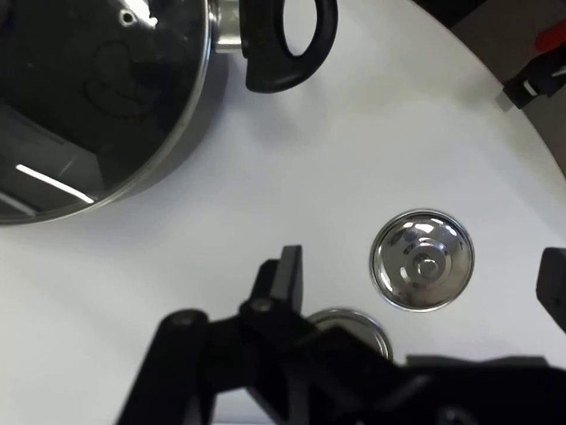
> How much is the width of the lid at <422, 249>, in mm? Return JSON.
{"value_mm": 94}
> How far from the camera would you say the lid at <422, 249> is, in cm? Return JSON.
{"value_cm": 38.5}
